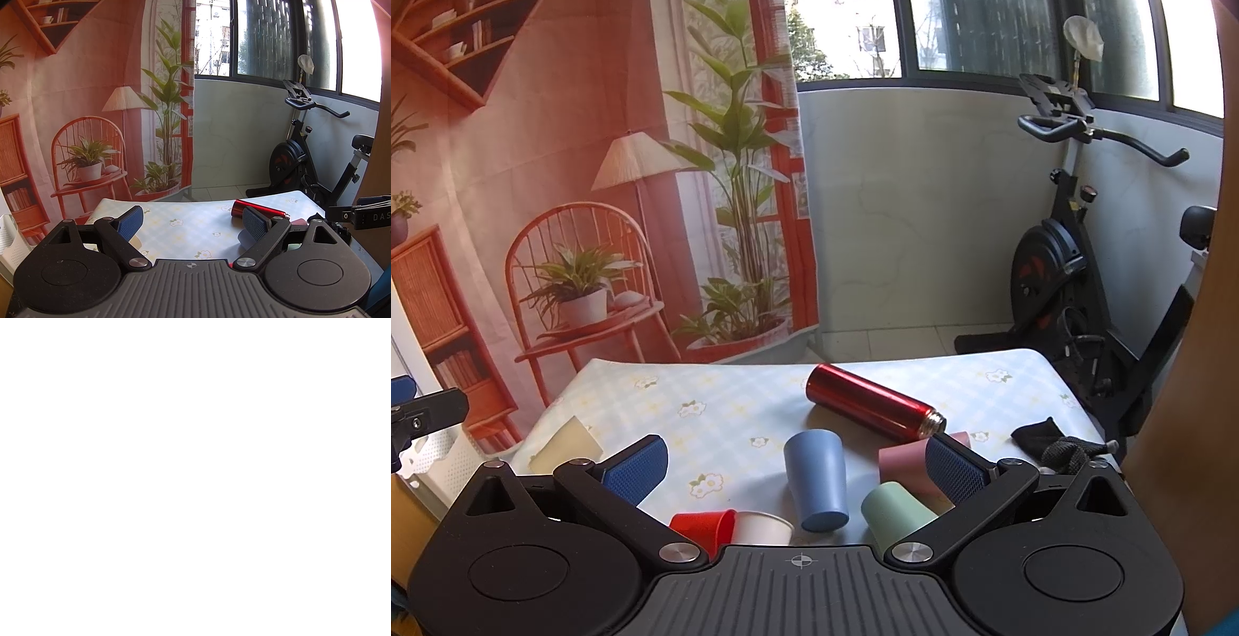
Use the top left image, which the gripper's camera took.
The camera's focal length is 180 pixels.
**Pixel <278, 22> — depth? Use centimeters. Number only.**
129.9

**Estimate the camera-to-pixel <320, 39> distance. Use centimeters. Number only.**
110.4

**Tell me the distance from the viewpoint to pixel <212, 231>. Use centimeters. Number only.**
53.8

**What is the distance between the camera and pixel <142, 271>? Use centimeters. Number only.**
5.6

